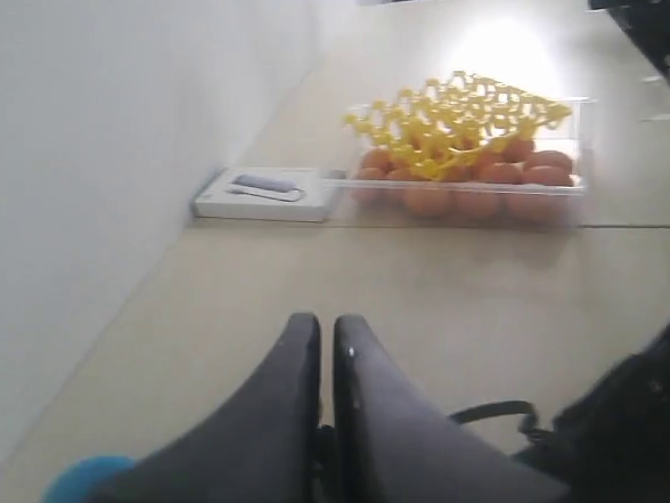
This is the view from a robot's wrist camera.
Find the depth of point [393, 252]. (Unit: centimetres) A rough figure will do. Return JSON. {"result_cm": 61}
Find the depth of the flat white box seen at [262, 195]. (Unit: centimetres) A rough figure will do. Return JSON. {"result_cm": 71}
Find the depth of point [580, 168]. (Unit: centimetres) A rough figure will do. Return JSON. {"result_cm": 69}
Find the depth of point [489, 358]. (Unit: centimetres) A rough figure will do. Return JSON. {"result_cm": 47}
